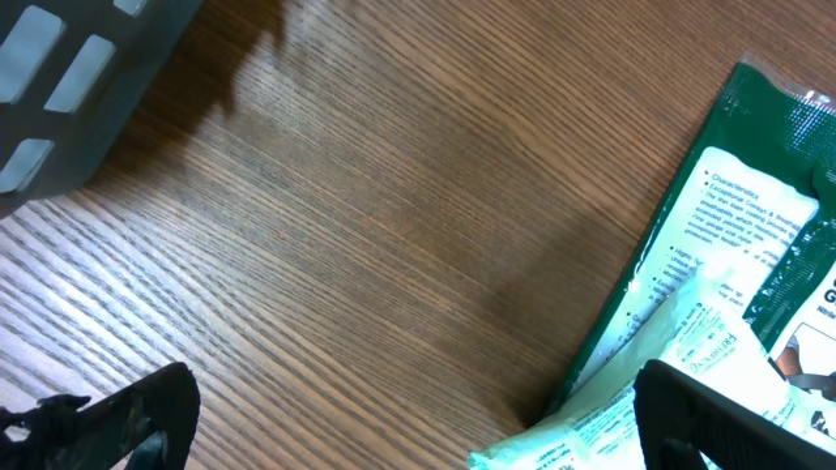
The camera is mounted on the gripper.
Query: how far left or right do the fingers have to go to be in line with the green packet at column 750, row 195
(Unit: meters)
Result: Roughly 0.143 meters right for the green packet at column 750, row 195.
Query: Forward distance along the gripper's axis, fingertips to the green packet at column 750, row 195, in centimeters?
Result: Around 9.9 centimeters forward.
